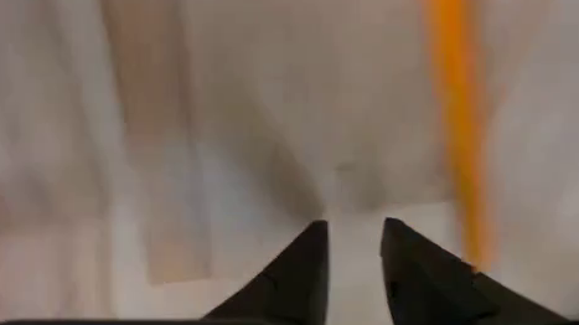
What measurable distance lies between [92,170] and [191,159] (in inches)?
0.73

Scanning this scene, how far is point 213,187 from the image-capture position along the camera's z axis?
9.2 cm

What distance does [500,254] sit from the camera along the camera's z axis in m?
0.14

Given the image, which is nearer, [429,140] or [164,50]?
[164,50]

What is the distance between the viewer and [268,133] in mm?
87

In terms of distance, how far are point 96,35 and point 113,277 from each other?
60mm

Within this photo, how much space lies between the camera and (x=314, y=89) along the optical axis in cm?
8.3

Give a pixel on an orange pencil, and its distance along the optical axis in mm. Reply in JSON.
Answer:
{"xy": [453, 92], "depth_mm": 90}

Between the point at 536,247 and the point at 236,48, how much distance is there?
0.437 ft

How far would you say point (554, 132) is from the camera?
0.347 ft

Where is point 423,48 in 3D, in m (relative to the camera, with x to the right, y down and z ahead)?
(0.028, -0.024, 0.082)

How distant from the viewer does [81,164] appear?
7.9 cm

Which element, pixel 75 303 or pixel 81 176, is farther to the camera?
pixel 75 303

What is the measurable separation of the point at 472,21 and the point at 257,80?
0.05 metres

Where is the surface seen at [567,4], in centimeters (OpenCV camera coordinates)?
(6.0, -3.4, 8.2)

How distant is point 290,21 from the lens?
73mm

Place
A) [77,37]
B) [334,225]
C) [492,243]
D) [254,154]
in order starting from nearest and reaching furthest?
1. [77,37]
2. [254,154]
3. [334,225]
4. [492,243]

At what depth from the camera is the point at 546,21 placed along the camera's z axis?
8.3cm
